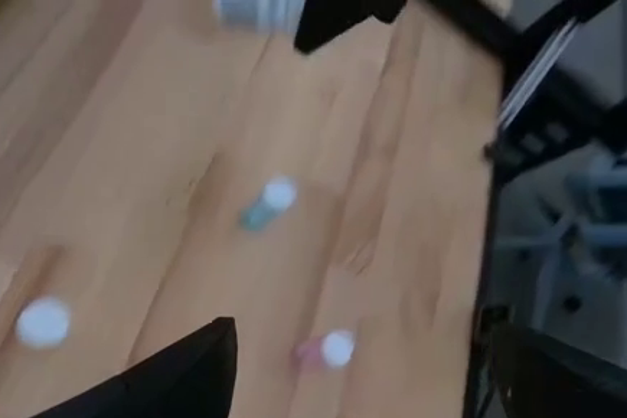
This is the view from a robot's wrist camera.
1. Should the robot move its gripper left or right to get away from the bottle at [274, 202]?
right
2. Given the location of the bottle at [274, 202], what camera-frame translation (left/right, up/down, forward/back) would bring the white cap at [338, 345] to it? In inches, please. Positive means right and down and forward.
[-2.0, -4.4, 0.1]
